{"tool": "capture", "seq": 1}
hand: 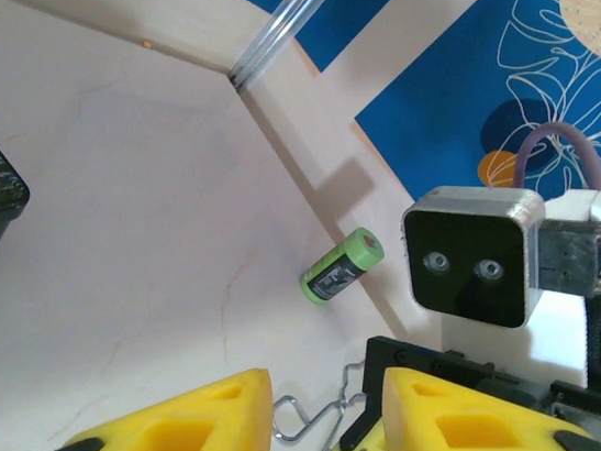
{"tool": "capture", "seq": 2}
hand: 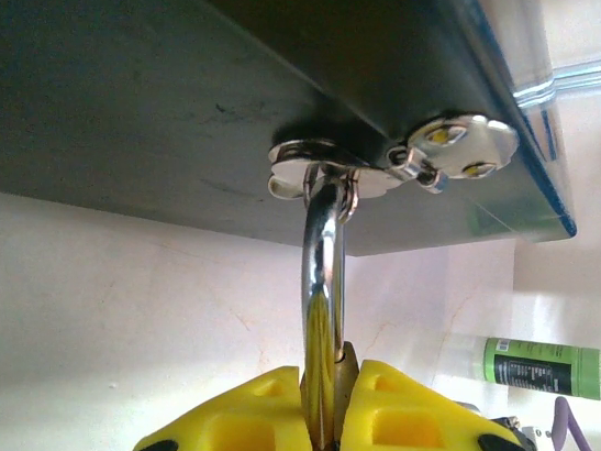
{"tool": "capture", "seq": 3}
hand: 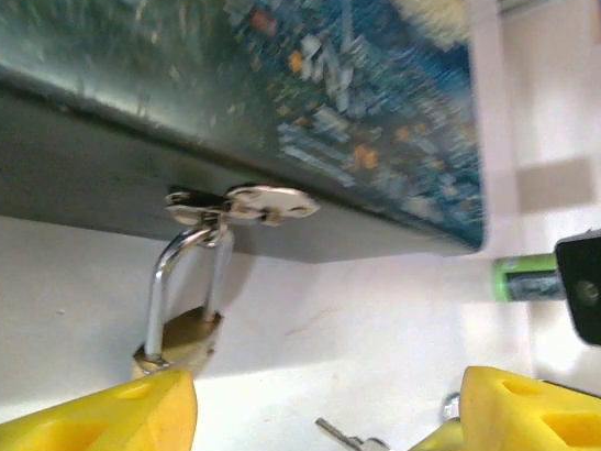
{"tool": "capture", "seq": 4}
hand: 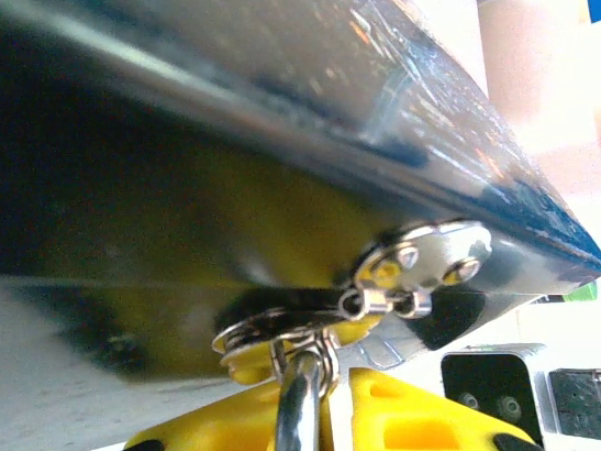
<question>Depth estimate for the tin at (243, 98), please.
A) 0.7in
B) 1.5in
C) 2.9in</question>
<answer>B) 1.5in</answer>
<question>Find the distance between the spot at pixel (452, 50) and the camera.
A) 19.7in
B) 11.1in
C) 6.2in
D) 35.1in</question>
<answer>A) 19.7in</answer>
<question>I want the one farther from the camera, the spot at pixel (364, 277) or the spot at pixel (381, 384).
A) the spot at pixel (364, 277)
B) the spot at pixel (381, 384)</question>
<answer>B) the spot at pixel (381, 384)</answer>
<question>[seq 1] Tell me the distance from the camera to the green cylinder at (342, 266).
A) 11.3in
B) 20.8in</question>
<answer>B) 20.8in</answer>
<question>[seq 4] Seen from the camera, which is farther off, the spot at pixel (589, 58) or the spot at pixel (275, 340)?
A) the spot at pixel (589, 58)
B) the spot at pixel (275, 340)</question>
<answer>A) the spot at pixel (589, 58)</answer>
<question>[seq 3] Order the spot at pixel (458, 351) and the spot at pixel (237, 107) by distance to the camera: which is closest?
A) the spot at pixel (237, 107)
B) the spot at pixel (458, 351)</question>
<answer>A) the spot at pixel (237, 107)</answer>
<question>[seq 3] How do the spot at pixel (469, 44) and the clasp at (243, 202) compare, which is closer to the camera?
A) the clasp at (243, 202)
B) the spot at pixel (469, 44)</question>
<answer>A) the clasp at (243, 202)</answer>
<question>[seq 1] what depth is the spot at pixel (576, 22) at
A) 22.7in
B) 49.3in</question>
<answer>A) 22.7in</answer>
